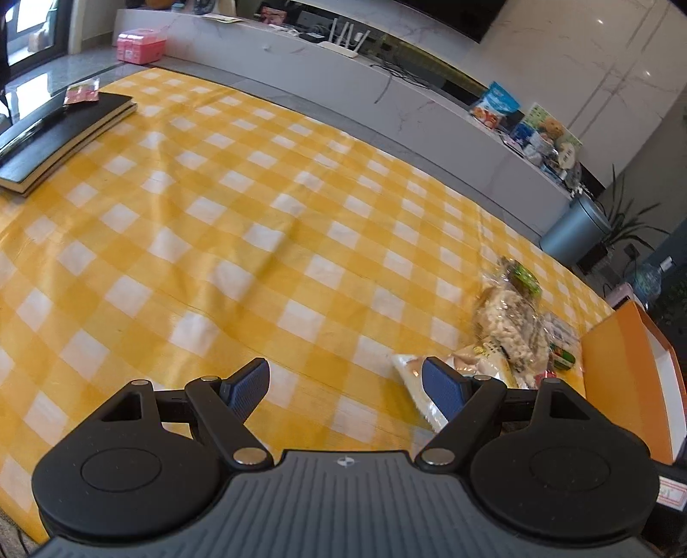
If I'm looking through this camera, how far away is pixel (231, 223)?
Options: 0.06 meters | 0.13 meters | 0.27 meters | 0.03 meters
0.27 meters

Distance of pixel (570, 108) from the lens?
Options: 1.22 meters | 2.64 meters
1.22 meters

Which sits in front relative to the camera, pixel (268, 38) or pixel (551, 207)?
Options: pixel (551, 207) | pixel (268, 38)
pixel (268, 38)

Please report the distance between the lens and pixel (520, 208).
Options: 1.51 meters | 0.70 meters
1.51 meters

From the camera, how far is pixel (405, 128)?
Options: 4.16 meters | 2.42 meters | 1.40 meters
1.40 meters

